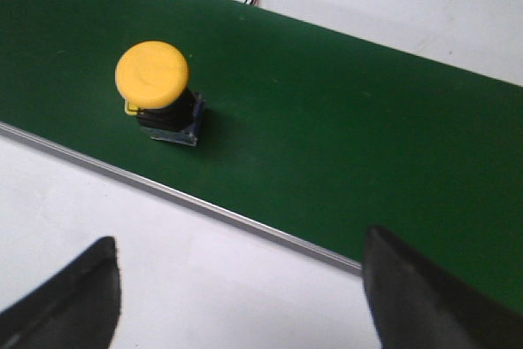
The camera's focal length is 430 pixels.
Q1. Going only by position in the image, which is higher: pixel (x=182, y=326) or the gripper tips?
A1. The gripper tips.

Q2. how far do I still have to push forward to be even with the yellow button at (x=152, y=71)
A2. About 0.118 meters.

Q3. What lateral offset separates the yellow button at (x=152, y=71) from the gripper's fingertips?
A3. Left: 0.046 meters.

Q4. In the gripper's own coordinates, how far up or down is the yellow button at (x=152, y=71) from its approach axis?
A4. Up: 0.029 meters.

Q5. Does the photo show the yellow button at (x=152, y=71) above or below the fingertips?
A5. Above.

